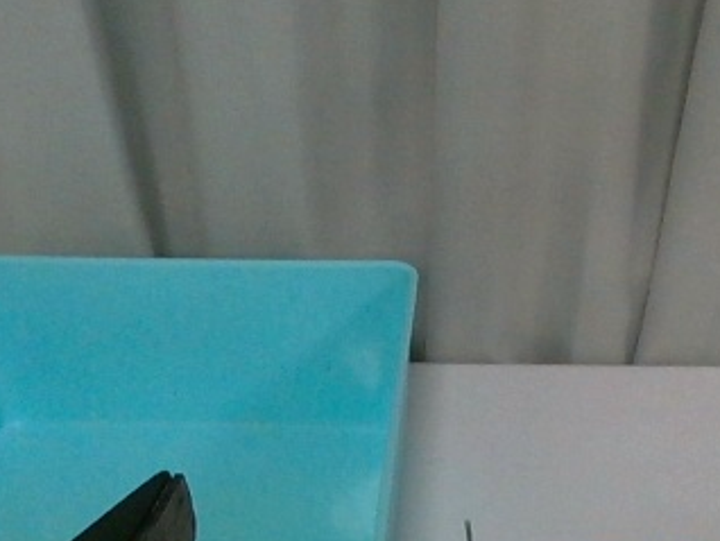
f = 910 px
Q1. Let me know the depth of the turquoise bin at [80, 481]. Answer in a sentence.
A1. I'd say 47.5cm.

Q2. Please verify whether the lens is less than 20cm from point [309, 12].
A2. No.

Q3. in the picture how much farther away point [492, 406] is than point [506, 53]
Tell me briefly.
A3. By about 8.1cm.

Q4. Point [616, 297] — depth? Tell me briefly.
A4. Roughly 51.7cm.

